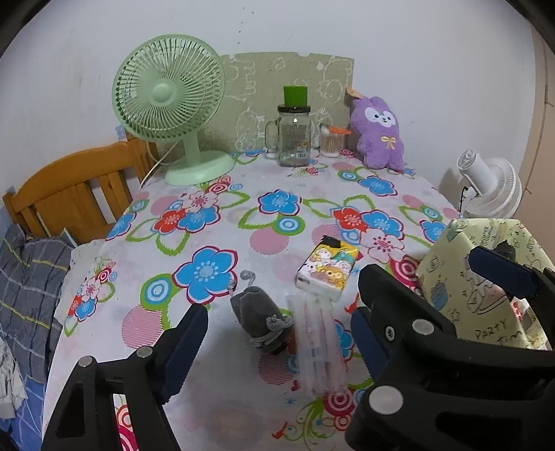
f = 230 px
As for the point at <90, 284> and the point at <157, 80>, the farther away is the point at <157, 80>.
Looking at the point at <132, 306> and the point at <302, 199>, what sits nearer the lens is the point at <132, 306>.
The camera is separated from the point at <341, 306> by 22.0 cm.
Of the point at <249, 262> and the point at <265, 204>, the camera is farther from the point at <265, 204>.
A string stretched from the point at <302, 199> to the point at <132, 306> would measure 30.7 cm.
